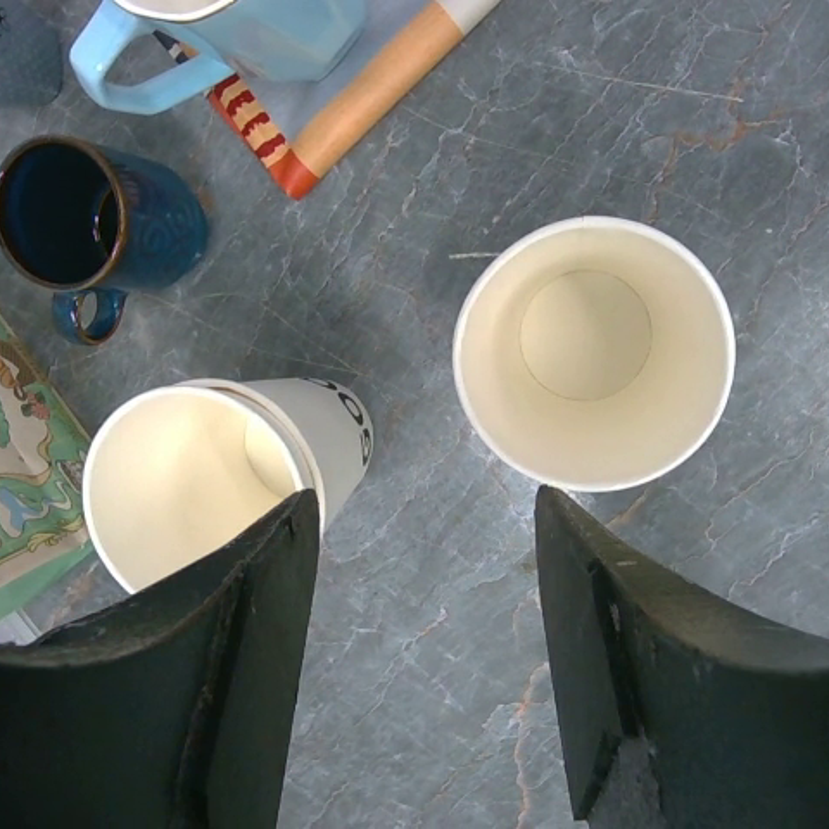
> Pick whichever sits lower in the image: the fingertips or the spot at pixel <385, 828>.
the spot at pixel <385, 828>
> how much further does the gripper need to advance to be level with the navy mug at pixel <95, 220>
8.3 inches
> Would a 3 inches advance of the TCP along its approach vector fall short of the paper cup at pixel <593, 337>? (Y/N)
Y
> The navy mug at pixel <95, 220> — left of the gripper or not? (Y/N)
Y
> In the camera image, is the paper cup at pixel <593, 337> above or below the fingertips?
above
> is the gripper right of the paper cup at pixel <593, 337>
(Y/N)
N
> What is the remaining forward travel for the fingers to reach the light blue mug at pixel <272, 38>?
7.4 inches
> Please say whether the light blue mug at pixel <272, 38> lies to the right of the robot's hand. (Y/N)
N
